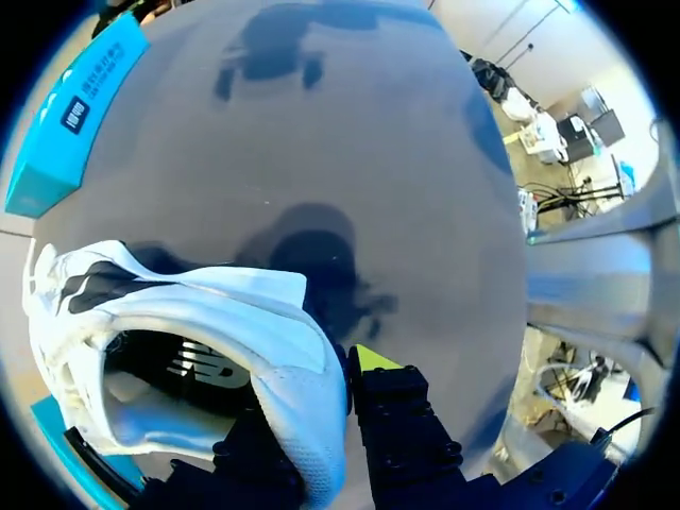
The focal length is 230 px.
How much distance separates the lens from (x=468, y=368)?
20.3 centimetres

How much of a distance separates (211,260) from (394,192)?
0.178 m

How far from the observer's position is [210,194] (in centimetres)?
17.8

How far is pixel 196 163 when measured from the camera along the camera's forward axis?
0.177 meters

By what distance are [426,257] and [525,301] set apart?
0.577 feet

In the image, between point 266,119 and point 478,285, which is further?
point 478,285

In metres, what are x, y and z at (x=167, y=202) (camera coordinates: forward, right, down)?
(0.172, -0.171, -0.058)

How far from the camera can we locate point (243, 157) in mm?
183

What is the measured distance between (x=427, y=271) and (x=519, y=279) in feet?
0.484

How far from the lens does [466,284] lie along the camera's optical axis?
20.6cm

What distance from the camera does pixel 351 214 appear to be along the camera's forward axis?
0.193 metres

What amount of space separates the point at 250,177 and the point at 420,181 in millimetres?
163

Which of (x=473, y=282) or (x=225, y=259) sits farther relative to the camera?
(x=473, y=282)

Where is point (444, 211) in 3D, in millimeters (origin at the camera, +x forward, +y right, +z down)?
(205, 107, -49)

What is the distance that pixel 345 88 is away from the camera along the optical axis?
19.9 cm

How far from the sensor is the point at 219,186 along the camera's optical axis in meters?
0.180

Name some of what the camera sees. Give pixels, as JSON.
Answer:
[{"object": "heel collar", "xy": [304, 372]}]

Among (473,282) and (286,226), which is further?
(473,282)
